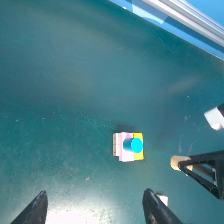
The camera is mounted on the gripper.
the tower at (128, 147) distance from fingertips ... 182 mm
